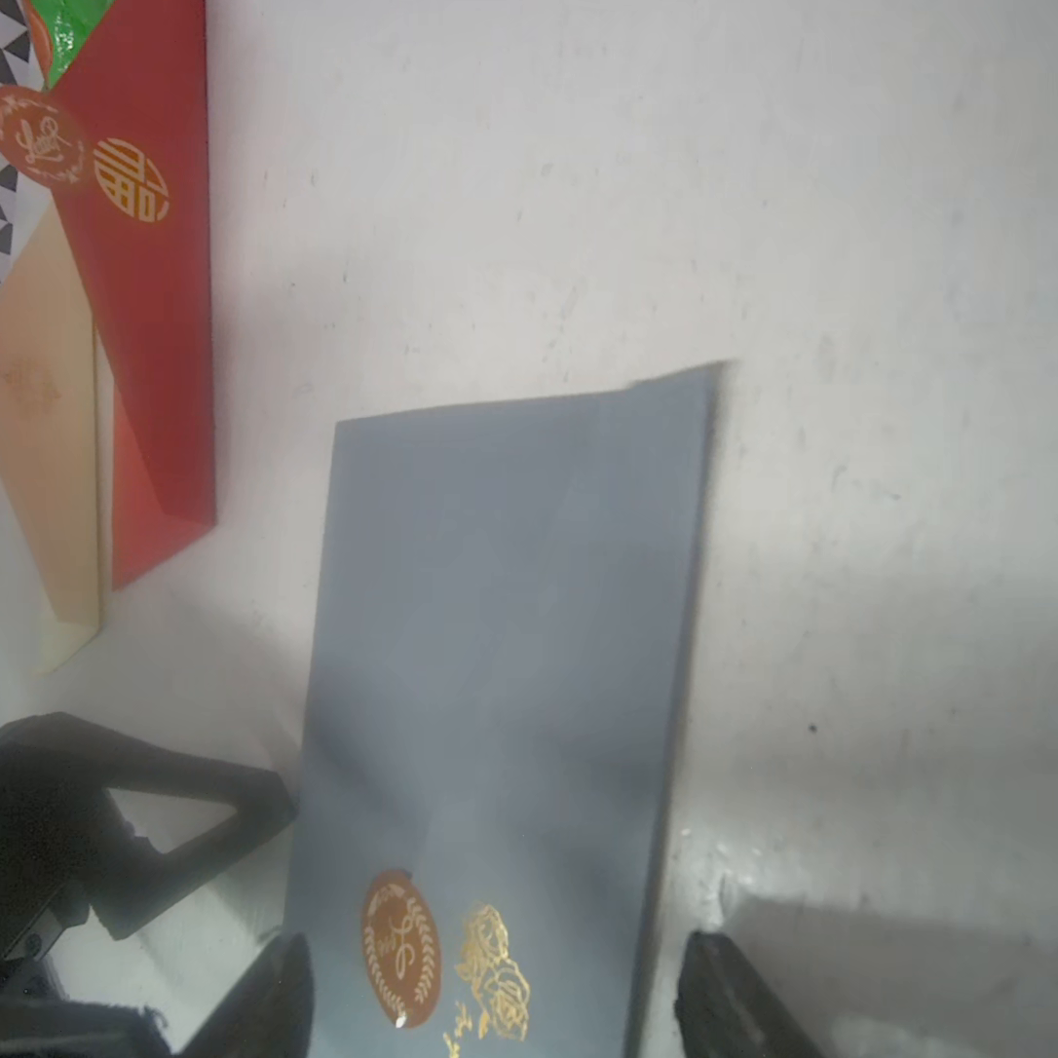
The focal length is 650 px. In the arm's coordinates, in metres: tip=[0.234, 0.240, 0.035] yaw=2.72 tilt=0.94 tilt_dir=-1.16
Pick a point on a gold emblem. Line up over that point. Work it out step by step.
Gold emblem: pixel (487, 967)
Where the gripper would land: (569, 916)
Offset right in the image: about -0.020 m
Offset up in the image: about -0.013 m
Image right, in the arm's axes = (cos(yaw), sin(yaw)) = (cos(2.72), sin(2.72)) = (-0.912, 0.409)
Image up, in the arm's axes = (-sin(yaw), cos(yaw)) = (-0.409, -0.912)
Move = offset right * image right + offset up * image up = -0.020 * (-0.912, 0.409) + (-0.013) * (-0.409, -0.912) = (0.024, 0.004) m
Goal = tip + move = (0.234, 0.240) + (0.024, 0.004) = (0.258, 0.244) m
Length of the move = sqrt(0.024^2 + 0.004^2) = 0.024 m
Lined up to begin with (within 0.02 m)? 0.024 >= 0.02, so no
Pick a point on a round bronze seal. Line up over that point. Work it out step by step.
Round bronze seal: pixel (396, 919)
Where the gripper would land: (569, 916)
Offset right in the image: about -0.047 m
Offset up in the image: about -0.012 m
Image right, in the arm's axes = (cos(yaw), sin(yaw)) = (cos(2.72), sin(2.72)) = (-0.912, 0.409)
Image up, in the arm's axes = (-sin(yaw), cos(yaw)) = (-0.409, -0.912)
Move = offset right * image right + offset up * image up = -0.047 * (-0.912, 0.409) + (-0.012) * (-0.409, -0.912) = (0.048, -0.008) m
Goal = tip + move = (0.234, 0.240) + (0.048, -0.008) = (0.282, 0.232) m
Length of the move = sqrt(0.048^2 + (-0.008)^2) = 0.049 m
Lined up to begin with (within 0.02 m)? 0.049 >= 0.02, so no
